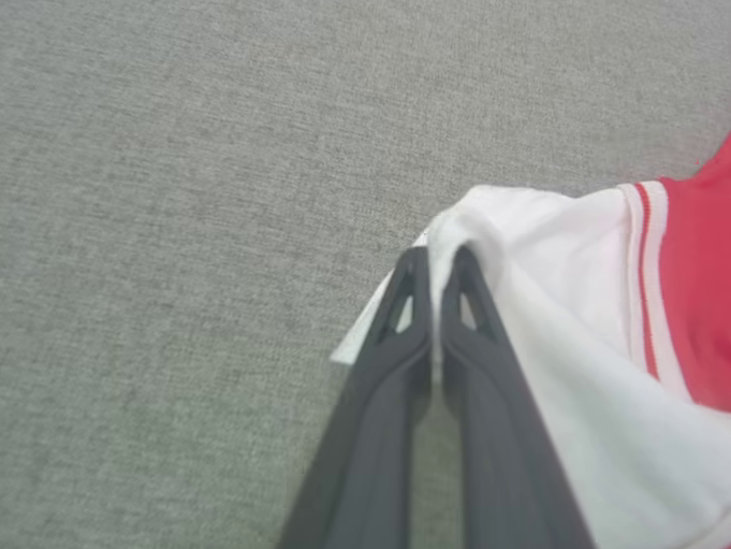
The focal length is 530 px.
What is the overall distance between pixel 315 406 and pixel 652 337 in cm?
10.3

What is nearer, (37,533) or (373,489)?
(373,489)

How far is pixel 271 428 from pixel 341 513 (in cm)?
8.3

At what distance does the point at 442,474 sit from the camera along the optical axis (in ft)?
0.429

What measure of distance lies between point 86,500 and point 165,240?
2.61 inches

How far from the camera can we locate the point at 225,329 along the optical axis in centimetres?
14.9

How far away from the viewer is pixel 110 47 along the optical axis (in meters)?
0.194

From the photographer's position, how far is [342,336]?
0.150 metres

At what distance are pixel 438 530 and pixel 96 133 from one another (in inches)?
5.98

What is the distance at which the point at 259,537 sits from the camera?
13.1 centimetres

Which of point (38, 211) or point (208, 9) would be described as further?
point (208, 9)

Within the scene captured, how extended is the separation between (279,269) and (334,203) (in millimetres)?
28

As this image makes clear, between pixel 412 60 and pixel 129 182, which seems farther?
pixel 412 60

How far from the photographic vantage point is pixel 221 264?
15.6 centimetres

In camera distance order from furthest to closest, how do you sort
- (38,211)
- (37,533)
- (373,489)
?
(38,211) → (37,533) → (373,489)

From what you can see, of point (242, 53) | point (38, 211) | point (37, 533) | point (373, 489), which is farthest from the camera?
point (242, 53)

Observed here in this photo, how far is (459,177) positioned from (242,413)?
100mm

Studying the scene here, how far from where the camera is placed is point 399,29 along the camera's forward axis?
0.711 feet

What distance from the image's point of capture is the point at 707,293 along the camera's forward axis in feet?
0.534

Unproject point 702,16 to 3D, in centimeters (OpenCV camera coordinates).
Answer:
(19.3, -14.9, 26.0)

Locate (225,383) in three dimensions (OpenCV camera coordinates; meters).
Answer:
(-0.035, 0.027, 0.144)

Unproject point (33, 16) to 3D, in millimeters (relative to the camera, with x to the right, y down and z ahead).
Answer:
(-120, -94, 200)

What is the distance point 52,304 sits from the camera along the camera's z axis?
0.148 metres
